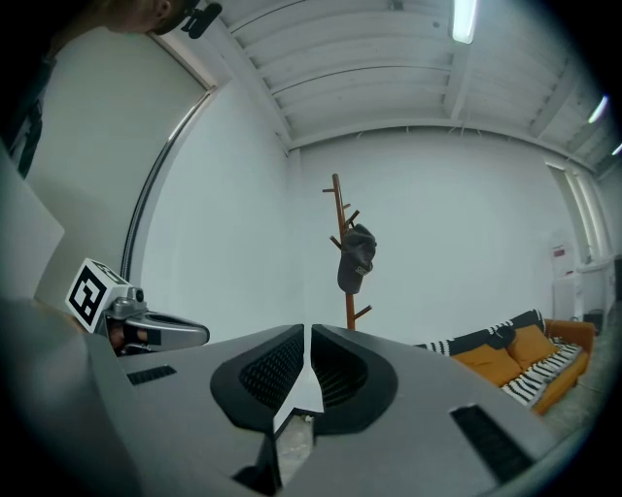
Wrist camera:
From the viewpoint of this photo, the cap near (357, 259) is 51 cm away.
The vector from the surface at (198, 172) to the cap near (357, 259) has a length of 77 cm.
In camera coordinates, the surface at (378, 311) has a depth of 96 cm.
The surface at (378, 311) and the surface at (328, 231) sit about 73 cm from each other.
